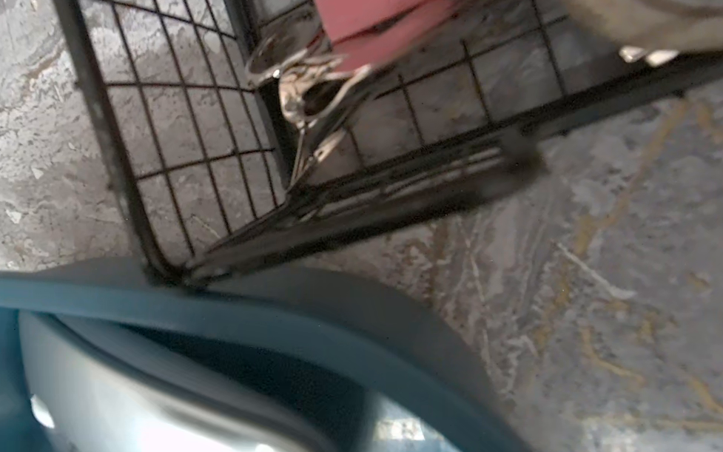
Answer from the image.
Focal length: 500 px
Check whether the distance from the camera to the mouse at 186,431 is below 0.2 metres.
yep
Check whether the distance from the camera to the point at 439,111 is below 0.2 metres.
yep
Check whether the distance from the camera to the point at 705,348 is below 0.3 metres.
yep
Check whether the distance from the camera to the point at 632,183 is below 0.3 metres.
yep
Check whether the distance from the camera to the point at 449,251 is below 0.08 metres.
nope
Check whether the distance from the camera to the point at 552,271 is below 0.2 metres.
yep
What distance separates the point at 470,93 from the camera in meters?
That's 0.122 metres.
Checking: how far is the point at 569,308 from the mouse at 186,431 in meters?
About 0.088 metres, straight-line.
